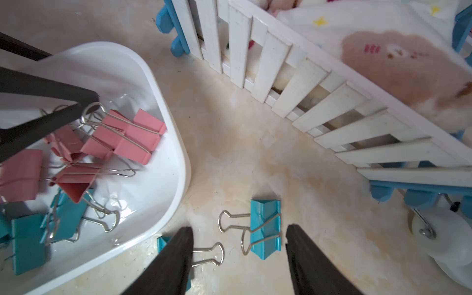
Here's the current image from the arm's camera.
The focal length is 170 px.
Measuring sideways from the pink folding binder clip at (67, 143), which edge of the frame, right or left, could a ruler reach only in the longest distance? right
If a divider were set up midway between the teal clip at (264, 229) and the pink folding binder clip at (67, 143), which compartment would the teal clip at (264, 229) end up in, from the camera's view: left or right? right
